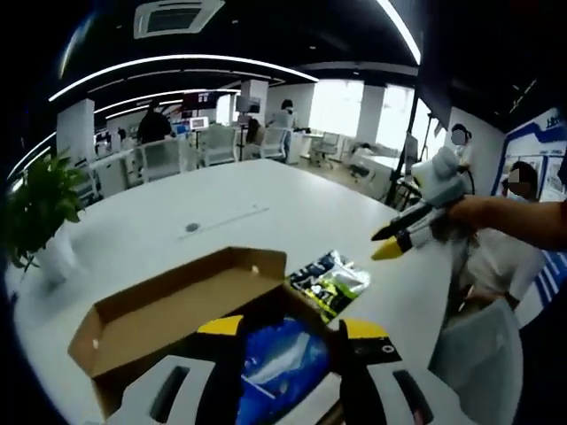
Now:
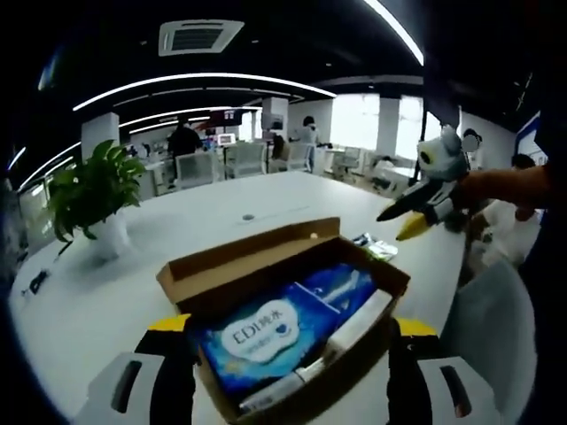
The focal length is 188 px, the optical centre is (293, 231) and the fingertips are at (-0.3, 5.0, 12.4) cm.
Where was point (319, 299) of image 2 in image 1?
[250, 377]
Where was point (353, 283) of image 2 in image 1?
[298, 354]
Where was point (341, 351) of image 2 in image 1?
out of view
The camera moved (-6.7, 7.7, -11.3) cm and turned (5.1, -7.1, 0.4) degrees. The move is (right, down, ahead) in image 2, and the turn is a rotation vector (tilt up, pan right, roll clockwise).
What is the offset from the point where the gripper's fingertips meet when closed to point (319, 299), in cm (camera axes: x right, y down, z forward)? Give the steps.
In image 1: (250, 377)
Lens distortion: too large to triangulate
Depth ≈ 25.9 cm
Right of the camera ≈ 3.8 cm
Down from the camera ≈ 9.9 cm
From the fingertips = (right, down, depth) - fingertips = (3.8, 9.9, 25.9) - (-0.3, 5.0, 12.4) = (4.1, 4.9, 13.5) cm
Would the fingertips close on that exact spot? no
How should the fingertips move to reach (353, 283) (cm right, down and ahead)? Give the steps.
In image 1: (298, 354)
Lens distortion: too large to triangulate
Depth ≈ 28.3 cm
Right of the camera ≈ 9.6 cm
Down from the camera ≈ 8.3 cm
From the fingertips = (right, down, depth) - fingertips = (9.6, 8.3, 28.3) - (-0.3, 5.0, 12.4) = (9.9, 3.3, 15.9) cm
Would the fingertips close on that exact spot? no
